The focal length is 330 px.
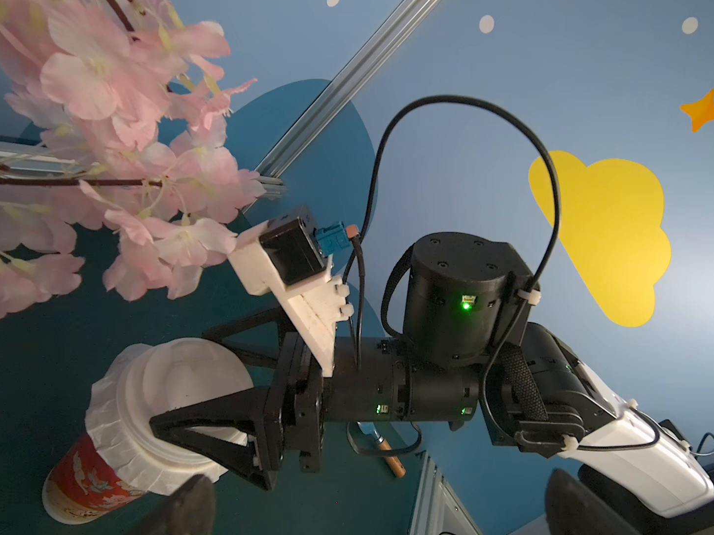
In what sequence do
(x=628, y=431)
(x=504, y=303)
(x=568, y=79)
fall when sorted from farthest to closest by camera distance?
1. (x=568, y=79)
2. (x=628, y=431)
3. (x=504, y=303)

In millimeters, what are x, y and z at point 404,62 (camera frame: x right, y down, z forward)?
(87, -337, 591)

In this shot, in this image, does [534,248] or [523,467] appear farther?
[523,467]

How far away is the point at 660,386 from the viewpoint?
56.5 centimetres

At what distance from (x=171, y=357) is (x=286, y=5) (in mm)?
448

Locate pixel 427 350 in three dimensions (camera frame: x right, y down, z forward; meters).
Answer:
(0.046, 0.050, 0.207)

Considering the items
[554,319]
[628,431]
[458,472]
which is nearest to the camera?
[628,431]

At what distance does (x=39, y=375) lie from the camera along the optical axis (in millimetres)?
332

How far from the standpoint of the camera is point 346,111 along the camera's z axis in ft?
2.10

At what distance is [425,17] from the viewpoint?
0.57m

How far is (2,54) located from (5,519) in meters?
0.31

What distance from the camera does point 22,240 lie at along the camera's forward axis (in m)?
0.18

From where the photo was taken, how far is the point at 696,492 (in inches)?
10.08

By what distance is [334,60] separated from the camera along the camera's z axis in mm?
588

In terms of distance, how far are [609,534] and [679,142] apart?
666 mm

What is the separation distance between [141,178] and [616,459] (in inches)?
14.10

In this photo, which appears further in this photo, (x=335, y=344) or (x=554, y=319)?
(x=554, y=319)

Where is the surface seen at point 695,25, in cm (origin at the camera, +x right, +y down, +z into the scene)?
(49.5, -33.1, 45.8)

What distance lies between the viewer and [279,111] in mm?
612

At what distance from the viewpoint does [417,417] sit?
21.5 centimetres

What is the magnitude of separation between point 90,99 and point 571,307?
68.6 centimetres

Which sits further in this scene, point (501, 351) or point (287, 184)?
point (287, 184)

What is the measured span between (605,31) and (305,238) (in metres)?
0.62
